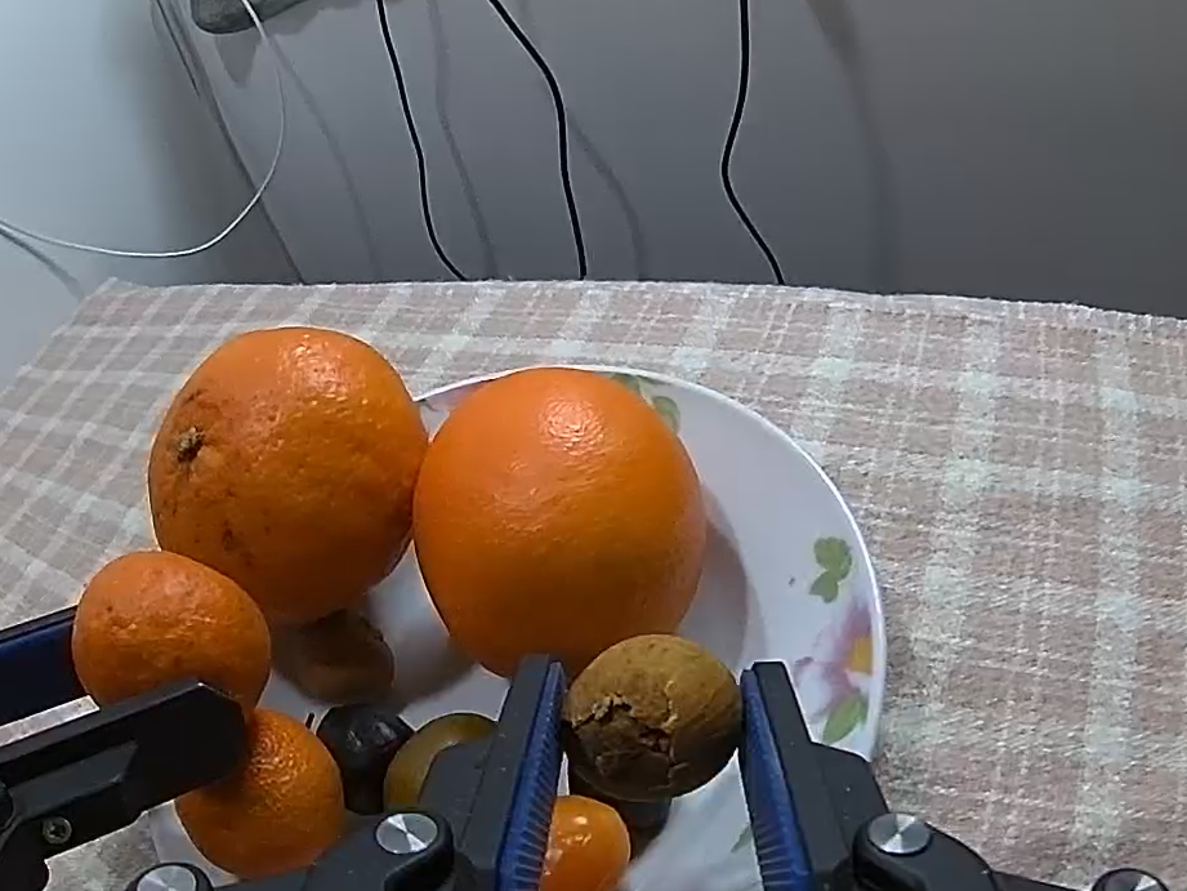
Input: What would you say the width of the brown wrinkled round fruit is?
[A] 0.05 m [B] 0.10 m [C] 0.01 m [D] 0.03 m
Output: [D]
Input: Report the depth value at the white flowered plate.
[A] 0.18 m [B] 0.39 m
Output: [A]
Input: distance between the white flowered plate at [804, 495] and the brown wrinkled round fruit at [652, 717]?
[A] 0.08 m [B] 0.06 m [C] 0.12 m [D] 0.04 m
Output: [A]
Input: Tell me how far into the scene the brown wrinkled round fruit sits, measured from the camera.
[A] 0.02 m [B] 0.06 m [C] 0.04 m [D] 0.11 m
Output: [D]
